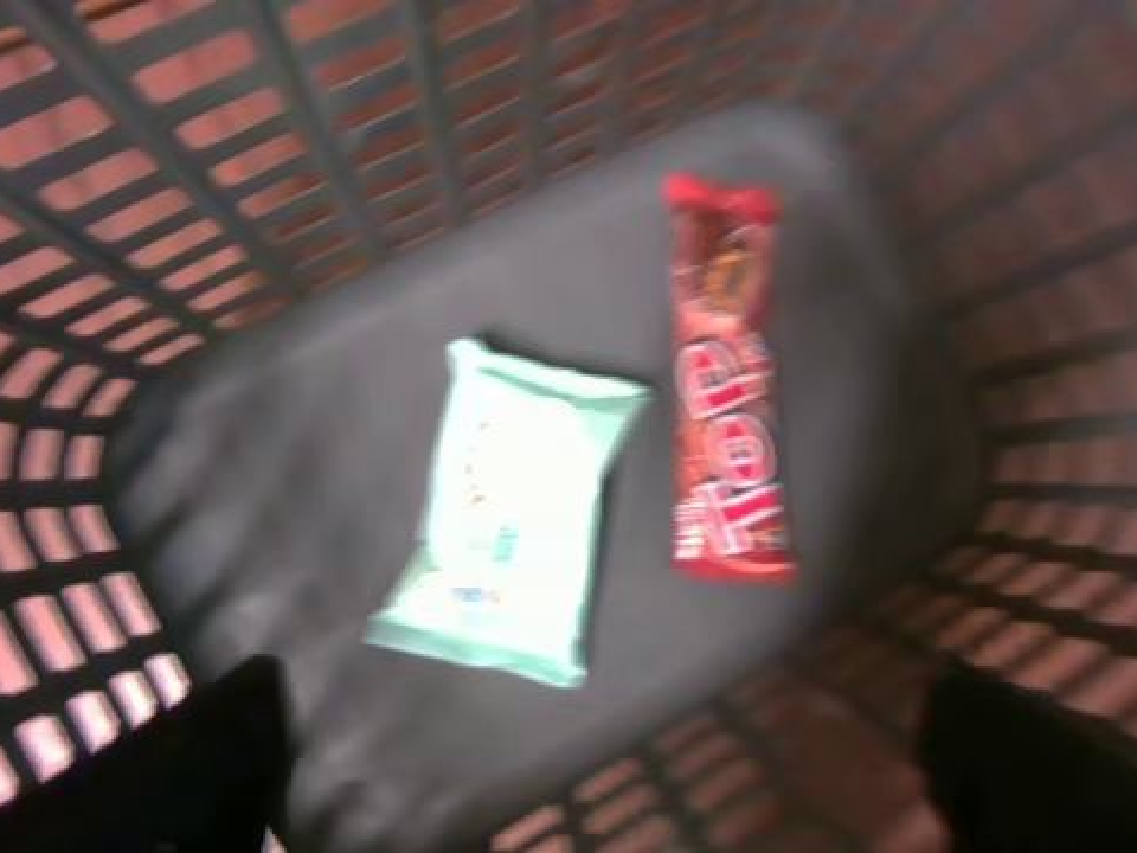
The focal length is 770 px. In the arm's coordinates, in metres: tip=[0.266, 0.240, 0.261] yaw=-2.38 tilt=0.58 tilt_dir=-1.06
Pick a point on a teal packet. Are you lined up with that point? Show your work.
Teal packet: at (486, 605)
Going straight down, the gripper lands at: (507, 562)
Gap right in the picture ~ -0.007 m
Gap up in the picture ~ -0.018 m
Picture right, in the arm's axes = (cos(yaw), sin(yaw)) = (cos(-2.38), sin(-2.38)) = (-0.724, -0.690)
Picture up, in the arm's axes = (-sin(yaw), cos(yaw)) = (0.690, -0.724)
Move = gap right * picture right + gap up * picture up = -0.007 * (-0.724, -0.690) + (-0.018) * (0.690, -0.724) = (-0.007, 0.018) m
Goal = tip + move = (0.266, 0.240) + (-0.007, 0.018) = (0.259, 0.258) m
Distance to move = sqrt((-0.007)**2 + 0.018**2) = 0.019 m
Lined up (within 0.02 m)? 0.019 < 0.02, so yes
